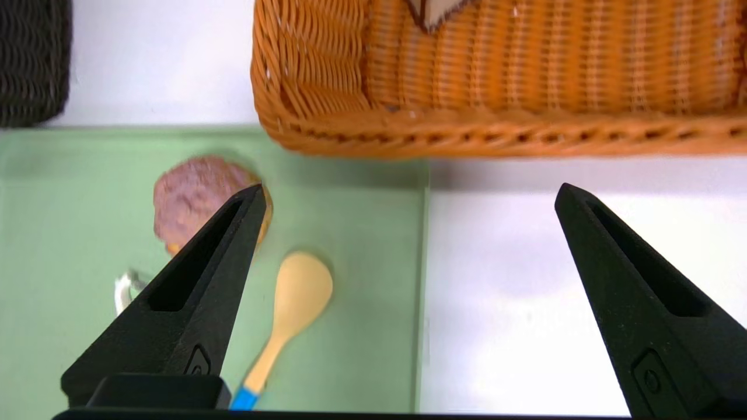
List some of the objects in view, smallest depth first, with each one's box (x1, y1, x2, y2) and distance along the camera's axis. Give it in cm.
orange wicker basket: [251, 0, 747, 158]; 24.6 cm
wooden spoon: [231, 252, 333, 410]; 26.3 cm
black wicker basket: [0, 0, 72, 127]; 29.3 cm
white hook: [114, 270, 145, 316]; 29.4 cm
green cutting board: [0, 128, 427, 419]; 31.6 cm

